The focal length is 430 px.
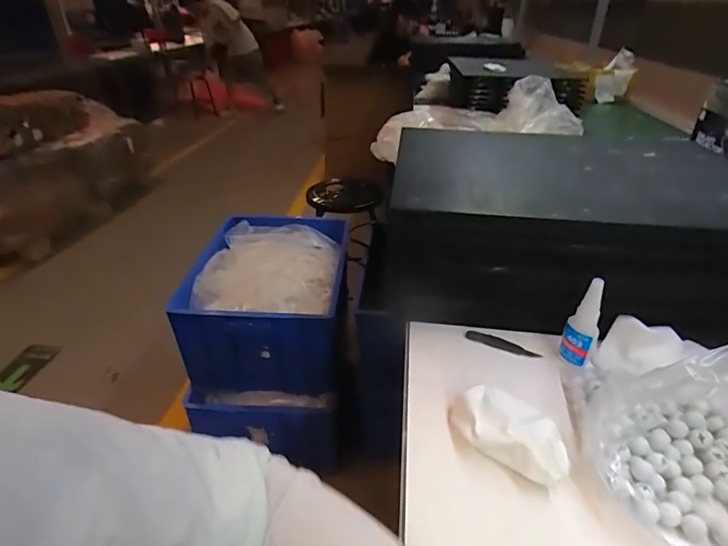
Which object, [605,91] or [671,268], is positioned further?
[605,91]

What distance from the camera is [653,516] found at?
336 mm

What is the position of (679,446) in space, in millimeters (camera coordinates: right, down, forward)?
(283, 156, 389)

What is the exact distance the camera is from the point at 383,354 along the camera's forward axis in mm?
1137

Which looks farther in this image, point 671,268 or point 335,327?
point 335,327

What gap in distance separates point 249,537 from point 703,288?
1.741 feet

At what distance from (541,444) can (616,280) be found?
0.742 feet

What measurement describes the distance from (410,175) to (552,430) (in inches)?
12.91

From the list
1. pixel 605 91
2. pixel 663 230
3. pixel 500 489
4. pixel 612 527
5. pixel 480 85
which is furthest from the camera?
pixel 605 91

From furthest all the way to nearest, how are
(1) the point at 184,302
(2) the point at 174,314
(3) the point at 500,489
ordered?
(1) the point at 184,302, (2) the point at 174,314, (3) the point at 500,489

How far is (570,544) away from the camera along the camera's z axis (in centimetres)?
32.9

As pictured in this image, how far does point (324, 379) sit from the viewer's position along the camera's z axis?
46.67 inches

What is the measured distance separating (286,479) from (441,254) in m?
0.29

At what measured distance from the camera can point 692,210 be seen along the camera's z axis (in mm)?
486

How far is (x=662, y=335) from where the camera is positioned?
0.49 m

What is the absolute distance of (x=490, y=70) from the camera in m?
1.48

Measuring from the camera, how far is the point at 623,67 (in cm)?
194.2

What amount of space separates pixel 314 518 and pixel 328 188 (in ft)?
4.97

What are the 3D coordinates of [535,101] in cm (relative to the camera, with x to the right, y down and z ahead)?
(45.2, -45.0, 113.9)

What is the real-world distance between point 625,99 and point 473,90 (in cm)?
102.5

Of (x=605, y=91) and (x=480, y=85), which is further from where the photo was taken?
(x=605, y=91)

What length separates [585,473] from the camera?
1.171 ft

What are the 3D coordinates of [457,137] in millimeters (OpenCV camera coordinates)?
(149, -216, 691)
